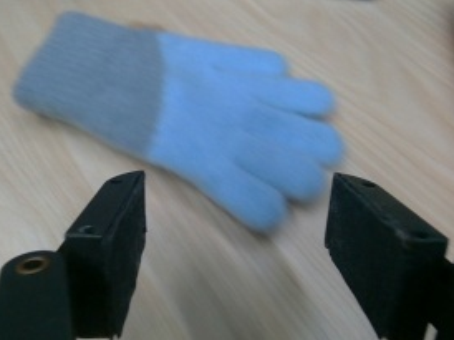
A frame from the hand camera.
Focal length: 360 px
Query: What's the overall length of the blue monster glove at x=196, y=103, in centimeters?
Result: 12.8 cm.
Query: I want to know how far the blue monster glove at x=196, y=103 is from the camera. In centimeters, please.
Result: 14.5 cm.
